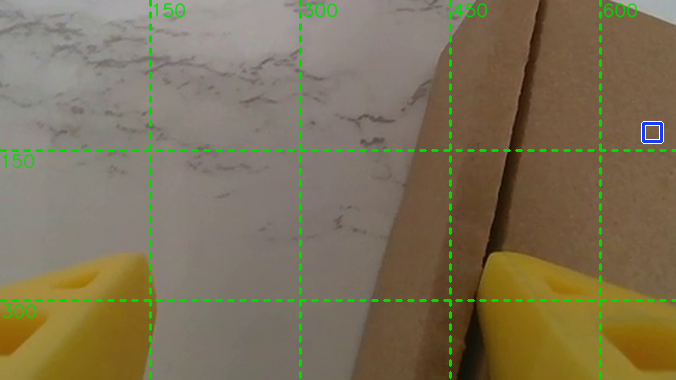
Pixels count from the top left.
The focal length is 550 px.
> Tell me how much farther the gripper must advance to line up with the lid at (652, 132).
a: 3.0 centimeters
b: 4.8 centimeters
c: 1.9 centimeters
a
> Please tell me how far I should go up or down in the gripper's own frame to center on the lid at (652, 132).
Up 1.4 centimeters.
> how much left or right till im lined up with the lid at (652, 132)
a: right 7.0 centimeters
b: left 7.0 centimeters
a
